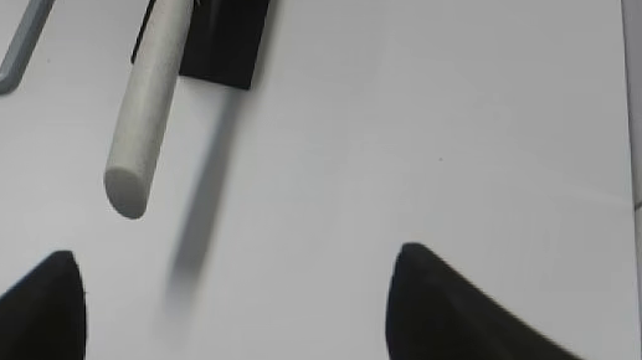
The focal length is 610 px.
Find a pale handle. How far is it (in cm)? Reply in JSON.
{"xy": [143, 114], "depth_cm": 24.7}
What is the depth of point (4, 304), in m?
0.095
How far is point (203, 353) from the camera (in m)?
0.326
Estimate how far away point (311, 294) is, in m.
0.344
